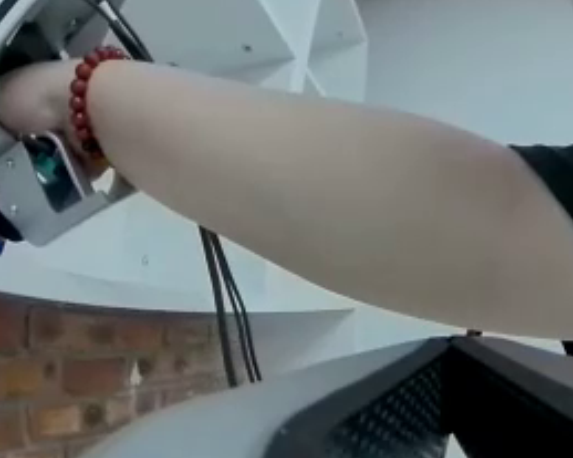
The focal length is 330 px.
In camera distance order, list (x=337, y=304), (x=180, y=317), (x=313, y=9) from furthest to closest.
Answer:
(x=180, y=317), (x=337, y=304), (x=313, y=9)

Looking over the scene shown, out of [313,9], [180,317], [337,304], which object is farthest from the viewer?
[180,317]

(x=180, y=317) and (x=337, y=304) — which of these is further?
(x=180, y=317)

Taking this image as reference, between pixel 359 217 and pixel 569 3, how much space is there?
4.801ft

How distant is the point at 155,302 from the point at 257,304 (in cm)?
12.6

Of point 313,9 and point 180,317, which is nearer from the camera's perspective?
point 313,9

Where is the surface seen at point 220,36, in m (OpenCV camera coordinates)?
(-0.100, -0.239, 0.416)

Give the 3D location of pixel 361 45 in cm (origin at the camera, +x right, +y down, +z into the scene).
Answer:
(15.8, -45.7, 75.5)

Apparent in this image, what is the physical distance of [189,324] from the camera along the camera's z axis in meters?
0.689

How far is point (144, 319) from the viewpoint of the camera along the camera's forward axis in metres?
0.601

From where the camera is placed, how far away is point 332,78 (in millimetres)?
760

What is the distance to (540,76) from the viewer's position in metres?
0.801

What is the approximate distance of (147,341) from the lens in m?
0.601

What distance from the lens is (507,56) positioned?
87.1 cm

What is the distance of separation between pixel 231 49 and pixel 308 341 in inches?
20.49

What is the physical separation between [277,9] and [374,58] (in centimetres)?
76.0

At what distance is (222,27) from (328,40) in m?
0.459

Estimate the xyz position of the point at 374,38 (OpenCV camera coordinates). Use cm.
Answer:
(29.0, -72.9, 113.9)

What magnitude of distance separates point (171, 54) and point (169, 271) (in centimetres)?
28.9

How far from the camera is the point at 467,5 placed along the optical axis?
98.6 cm

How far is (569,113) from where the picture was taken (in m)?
0.735

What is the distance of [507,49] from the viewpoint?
87.6 cm
